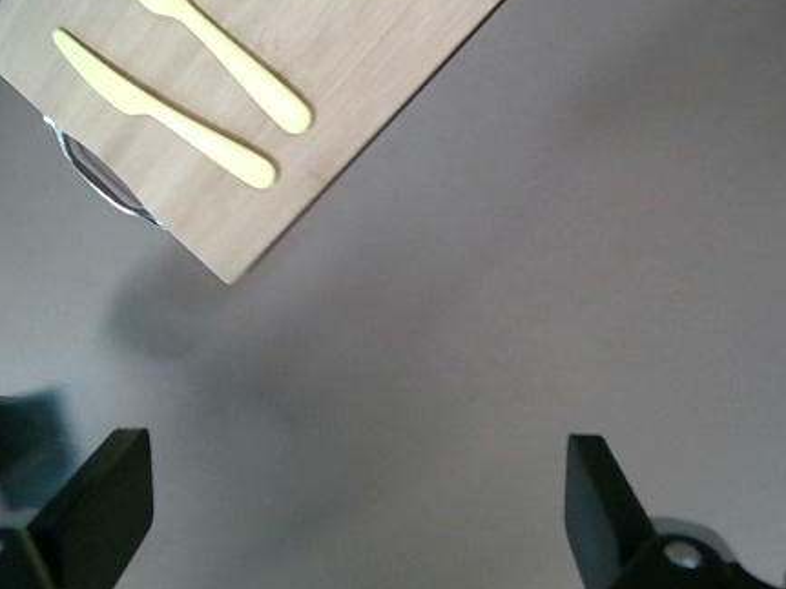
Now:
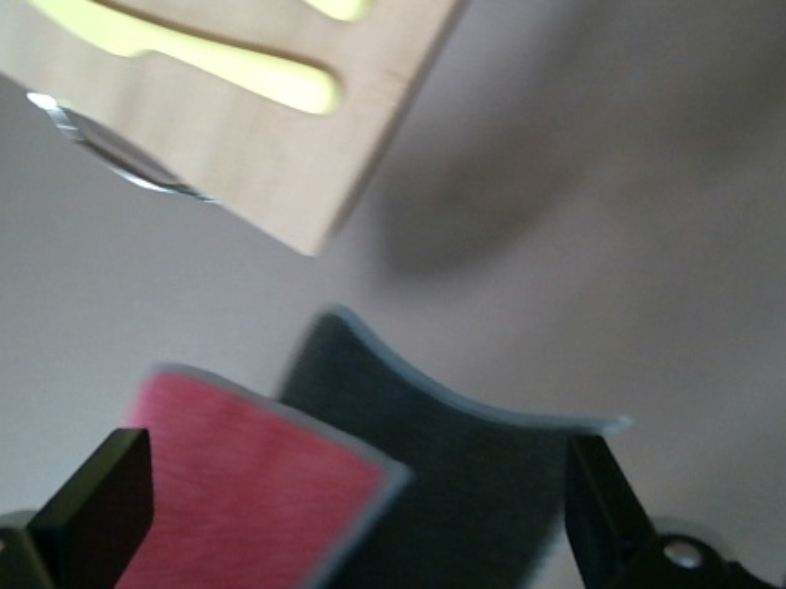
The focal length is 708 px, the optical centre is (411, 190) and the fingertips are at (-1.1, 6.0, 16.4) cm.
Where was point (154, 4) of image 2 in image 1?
[159, 85]
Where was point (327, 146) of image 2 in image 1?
[259, 211]
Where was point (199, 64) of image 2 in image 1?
[181, 134]
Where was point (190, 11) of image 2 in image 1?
[185, 97]
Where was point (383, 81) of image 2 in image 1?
[308, 177]
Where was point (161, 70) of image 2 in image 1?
[151, 129]
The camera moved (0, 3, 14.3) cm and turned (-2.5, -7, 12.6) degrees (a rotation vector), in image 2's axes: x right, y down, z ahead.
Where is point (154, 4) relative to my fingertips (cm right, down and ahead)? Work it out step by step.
In image 1: (159, 85)
Lens distortion: small
Corrected for the turn = (159, 85) rotated by (2.5, 7, -12.6) degrees = (232, 104)
Shift in y = 104 - 4 = 100 px
Pixels from centre = 104 - 190 = -86 px
Depth = (focal length × move down - pixels from centre × move ahead) / shift = (708 × 3 - (-86) × 14.3) / 100 = (2124 - (-1229.8)) / 100 = 3353.8 / 100 = 33.5 cm
Right of the camera = (x - centre x) × depth / focal length = (154 - 411) × 33.5 / 708 = -12.2 cm
Down from the camera = (y - centre y) × depth / focal length = (4 - 190) × 33.5 / 708 = -8.8 cm
From the fingertips = (right, down, depth) - fingertips = (-12.2, -8.8, 33.5) - (-1.1, 6.0, 16.4) = (-11.1, -14.8, 17.1) cm
Between the fingers? no
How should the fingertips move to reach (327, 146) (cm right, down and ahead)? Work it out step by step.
In image 1: (259, 211)
Lens distortion: small
Corrected for the turn = (259, 211) rotated by (2.5, 7, -12.6) degrees = (352, 203)
Shift in y = 203 - 146 = 57 px
Pixels from centre = 203 - 190 = 13 px
Depth = (focal length × move down - pixels from centre × move ahead) / shift = (708 × 3 - 13 × 14.3) / 57 = (2124 - 185.9) / 57 = 1938.1 / 57 = 34.0 cm
Right of the camera = (x - centre x) × depth / focal length = (327 - 411) × 34.0 / 708 = -4.0 cm
Down from the camera = (y - centre y) × depth / focal length = (146 - 190) × 34.0 / 708 = -2.1 cm
From the fingertips = (right, down, depth) - fingertips = (-4.0, -2.1, 34.0) - (-1.1, 6.0, 16.4) = (-2.9, -8.1, 17.6) cm
Between the fingers? no
